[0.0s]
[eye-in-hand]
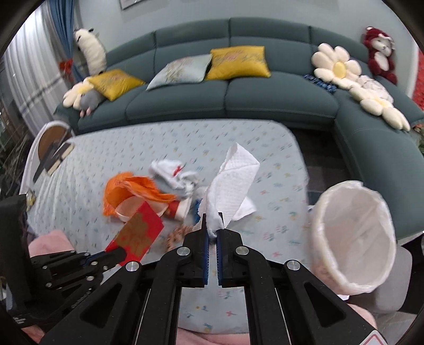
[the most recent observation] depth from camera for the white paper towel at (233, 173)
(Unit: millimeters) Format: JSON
{"result_mm": 141}
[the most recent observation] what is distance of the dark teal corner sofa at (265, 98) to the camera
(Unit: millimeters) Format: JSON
{"result_mm": 789}
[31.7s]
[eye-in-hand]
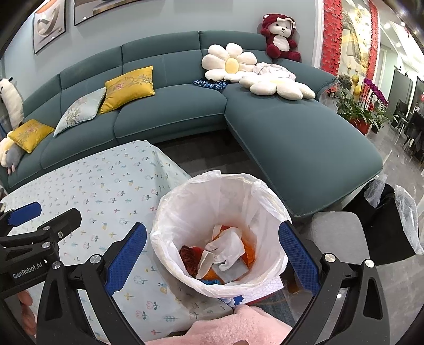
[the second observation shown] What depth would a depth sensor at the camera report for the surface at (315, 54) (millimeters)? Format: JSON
{"result_mm": 1002}
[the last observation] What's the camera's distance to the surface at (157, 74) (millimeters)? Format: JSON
{"result_mm": 1104}
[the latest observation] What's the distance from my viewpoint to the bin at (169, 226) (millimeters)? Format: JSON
{"result_mm": 325}
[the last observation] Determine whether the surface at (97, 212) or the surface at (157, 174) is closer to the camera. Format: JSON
{"result": "surface at (97, 212)"}
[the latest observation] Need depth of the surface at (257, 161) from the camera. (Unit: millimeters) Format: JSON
{"result_mm": 645}
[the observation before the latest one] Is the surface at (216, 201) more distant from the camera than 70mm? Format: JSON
{"result": true}
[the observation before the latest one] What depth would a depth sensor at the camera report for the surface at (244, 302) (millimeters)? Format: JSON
{"result_mm": 213}
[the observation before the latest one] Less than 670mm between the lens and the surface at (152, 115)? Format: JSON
{"result": false}
